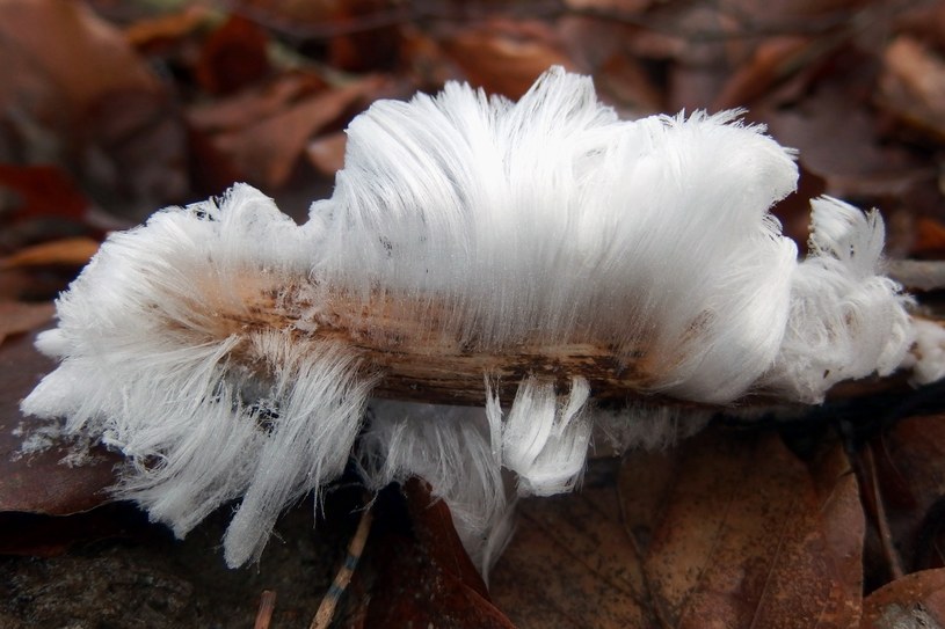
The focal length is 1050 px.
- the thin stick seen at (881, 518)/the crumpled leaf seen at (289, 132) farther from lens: crumpled leaf
